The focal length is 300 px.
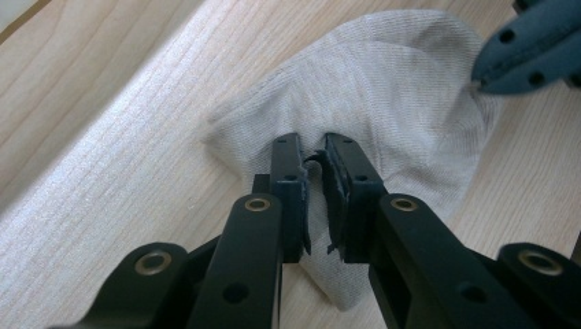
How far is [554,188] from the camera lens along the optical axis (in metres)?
0.141

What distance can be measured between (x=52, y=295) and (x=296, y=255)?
8.6cm

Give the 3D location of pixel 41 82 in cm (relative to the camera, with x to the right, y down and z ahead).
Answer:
(-9.1, -3.0, 10.8)

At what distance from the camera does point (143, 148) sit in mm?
111

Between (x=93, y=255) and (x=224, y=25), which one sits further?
(x=224, y=25)

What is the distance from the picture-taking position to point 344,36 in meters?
0.106

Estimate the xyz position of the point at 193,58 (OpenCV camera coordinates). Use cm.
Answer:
(-3.9, -4.3, 12.0)

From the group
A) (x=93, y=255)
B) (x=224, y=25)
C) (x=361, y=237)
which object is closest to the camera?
(x=361, y=237)

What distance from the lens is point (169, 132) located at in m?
0.113

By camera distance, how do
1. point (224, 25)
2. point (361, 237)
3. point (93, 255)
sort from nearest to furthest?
point (361, 237)
point (93, 255)
point (224, 25)

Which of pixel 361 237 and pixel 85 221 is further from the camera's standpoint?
pixel 85 221

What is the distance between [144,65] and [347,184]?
94 millimetres

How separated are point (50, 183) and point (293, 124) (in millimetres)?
88

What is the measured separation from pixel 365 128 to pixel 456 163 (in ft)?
0.143

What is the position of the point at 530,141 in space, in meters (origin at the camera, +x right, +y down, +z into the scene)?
(0.117, -0.011, 0.143)

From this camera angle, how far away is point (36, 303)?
9.7cm

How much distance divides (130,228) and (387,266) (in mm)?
87

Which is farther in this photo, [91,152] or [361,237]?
[91,152]

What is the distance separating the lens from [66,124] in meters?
0.107

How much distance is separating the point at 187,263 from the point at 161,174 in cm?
6.2

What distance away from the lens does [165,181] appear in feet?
0.361

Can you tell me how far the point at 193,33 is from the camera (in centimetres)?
12.2

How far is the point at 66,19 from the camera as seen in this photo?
0.372 ft
